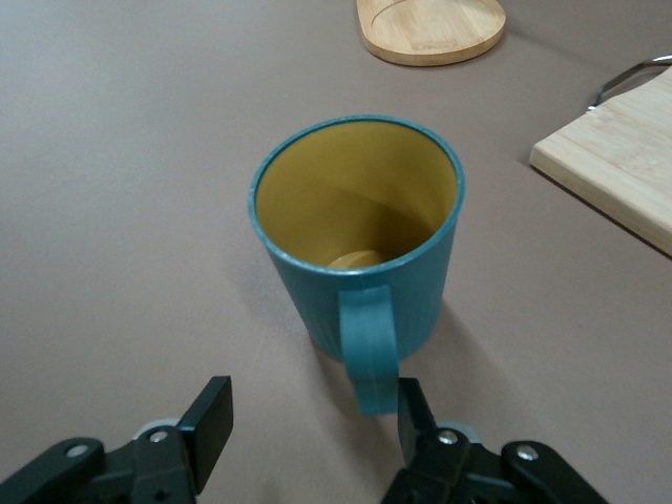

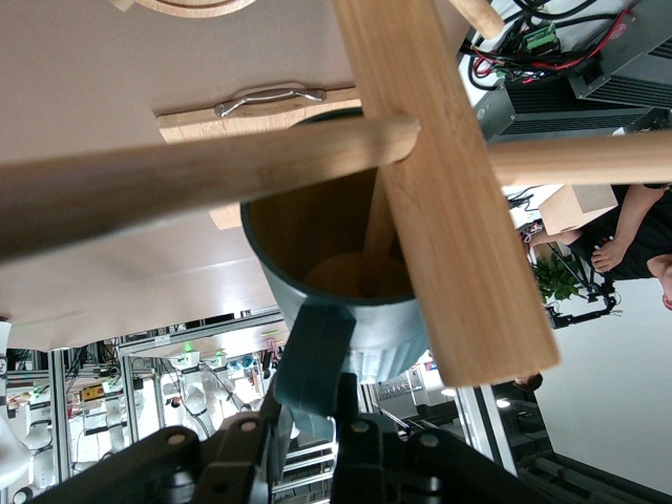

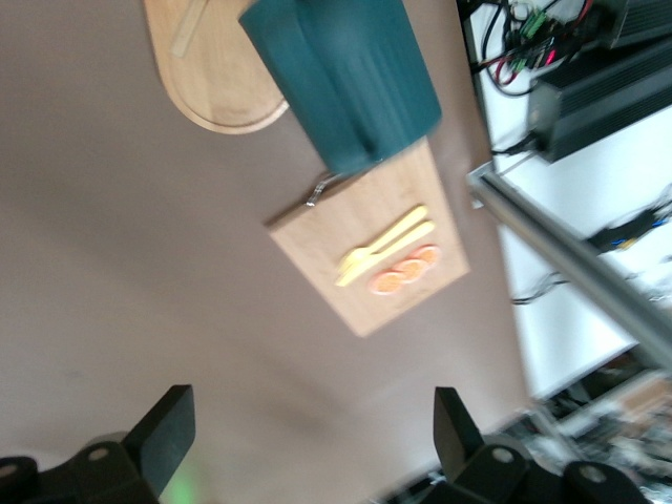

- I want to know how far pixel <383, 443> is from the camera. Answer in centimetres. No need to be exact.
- Approximately 121cm.
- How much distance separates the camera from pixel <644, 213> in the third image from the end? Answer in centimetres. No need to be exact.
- Approximately 23cm.
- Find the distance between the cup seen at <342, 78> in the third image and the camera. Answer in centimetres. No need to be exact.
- Approximately 21cm.
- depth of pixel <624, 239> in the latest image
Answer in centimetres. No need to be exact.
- Approximately 93cm.
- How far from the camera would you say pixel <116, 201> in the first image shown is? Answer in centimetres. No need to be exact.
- Approximately 31cm.
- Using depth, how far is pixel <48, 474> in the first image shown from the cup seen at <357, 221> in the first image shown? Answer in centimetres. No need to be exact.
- Approximately 17cm.
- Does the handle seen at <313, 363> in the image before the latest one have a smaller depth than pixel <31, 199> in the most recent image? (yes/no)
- Yes.
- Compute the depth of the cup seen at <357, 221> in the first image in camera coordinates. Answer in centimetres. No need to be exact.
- Approximately 22cm.
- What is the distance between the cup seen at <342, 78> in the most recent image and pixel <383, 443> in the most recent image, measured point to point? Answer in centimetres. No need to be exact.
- Approximately 119cm.
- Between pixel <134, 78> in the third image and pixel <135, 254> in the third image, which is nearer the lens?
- Pixel <134, 78> in the third image.
